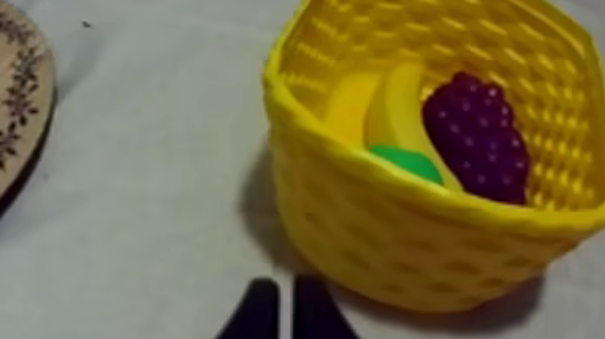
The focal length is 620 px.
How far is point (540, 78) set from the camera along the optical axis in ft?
1.304

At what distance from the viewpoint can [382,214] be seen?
9.90 inches

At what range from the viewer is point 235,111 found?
1.297ft

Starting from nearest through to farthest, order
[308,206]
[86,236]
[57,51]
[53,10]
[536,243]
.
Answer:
[536,243]
[308,206]
[86,236]
[57,51]
[53,10]

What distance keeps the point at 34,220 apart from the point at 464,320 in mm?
238

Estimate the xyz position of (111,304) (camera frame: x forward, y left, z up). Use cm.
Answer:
(28.6, 9.3, -6.6)

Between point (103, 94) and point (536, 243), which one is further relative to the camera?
point (103, 94)

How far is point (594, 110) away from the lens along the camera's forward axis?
328 millimetres

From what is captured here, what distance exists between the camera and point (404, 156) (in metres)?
0.338

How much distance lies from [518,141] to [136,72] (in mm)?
254

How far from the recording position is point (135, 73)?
40.4cm

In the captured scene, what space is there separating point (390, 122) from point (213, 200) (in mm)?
114

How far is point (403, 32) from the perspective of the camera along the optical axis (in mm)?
425

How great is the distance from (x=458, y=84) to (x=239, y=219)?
0.168m

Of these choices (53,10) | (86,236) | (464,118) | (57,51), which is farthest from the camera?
(53,10)

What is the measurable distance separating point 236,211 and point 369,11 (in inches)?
6.63

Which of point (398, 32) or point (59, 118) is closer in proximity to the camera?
point (59, 118)

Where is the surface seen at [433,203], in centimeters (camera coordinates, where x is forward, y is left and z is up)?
(23.4, -5.0, -1.3)

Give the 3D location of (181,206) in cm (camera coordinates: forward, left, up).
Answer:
(33.6, 6.7, -2.1)

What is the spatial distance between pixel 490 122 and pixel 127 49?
9.86 inches

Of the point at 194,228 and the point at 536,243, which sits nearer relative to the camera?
the point at 536,243

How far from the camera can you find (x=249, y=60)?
0.434 meters

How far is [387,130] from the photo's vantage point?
0.363 m
